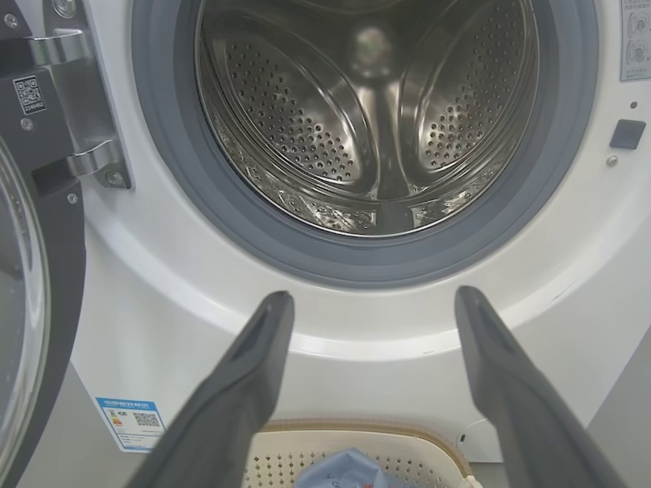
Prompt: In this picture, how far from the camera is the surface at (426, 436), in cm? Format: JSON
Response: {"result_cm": 41}

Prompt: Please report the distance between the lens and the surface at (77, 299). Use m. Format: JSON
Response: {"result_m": 0.30}

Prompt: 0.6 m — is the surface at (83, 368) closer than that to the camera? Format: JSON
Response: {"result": true}

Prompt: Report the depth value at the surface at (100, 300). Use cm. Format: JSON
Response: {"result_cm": 38}

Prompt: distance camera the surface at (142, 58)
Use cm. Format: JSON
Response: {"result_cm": 28}

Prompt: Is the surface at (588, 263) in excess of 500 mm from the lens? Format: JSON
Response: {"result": false}

